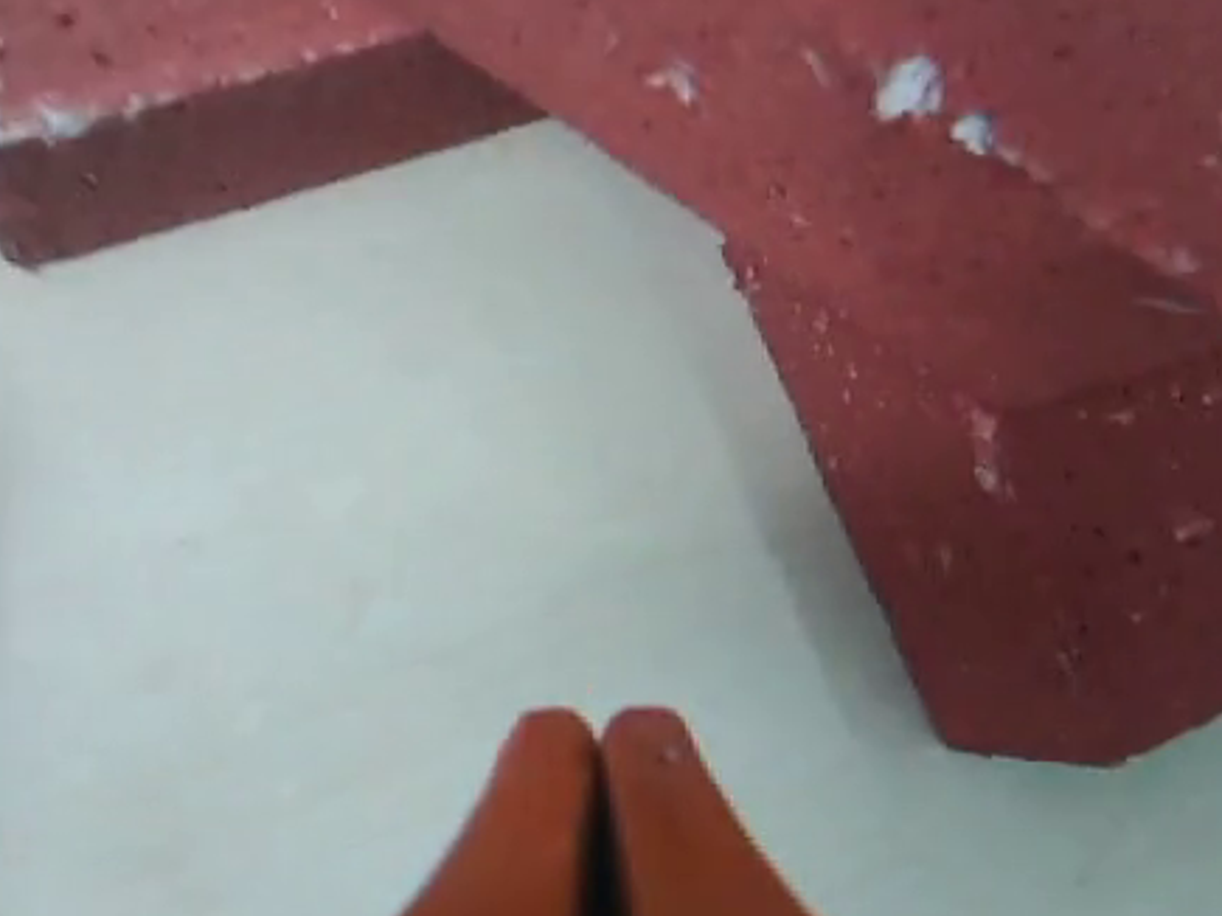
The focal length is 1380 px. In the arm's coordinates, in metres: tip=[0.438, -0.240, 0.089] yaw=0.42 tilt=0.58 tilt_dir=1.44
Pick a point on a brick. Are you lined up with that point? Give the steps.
Brick: at (133, 63)
Spot straight below the gripper: (386, 738)
Gap right in the picture ≈ -0.041 m
Gap up in the picture ≈ 0.084 m
Picture right, in the arm's axes = (cos(yaw), sin(yaw)) = (cos(0.42), sin(0.42)) = (0.913, 0.408)
Picture up, in the arm's axes = (-sin(yaw), cos(yaw)) = (-0.408, 0.913)
Move = gap right × picture right + gap up × picture up = -0.041 × (0.913, 0.408) + 0.084 × (-0.408, 0.913) = (-0.072, 0.060) m
New position = tip + move = (0.438, -0.240) + (-0.072, 0.060) = (0.366, -0.180) m
Distance to move = √((-0.072)² + 0.060²) = 0.094 m
Lined up (within 0.02 m)? 0.094 ≥ 0.02, so no
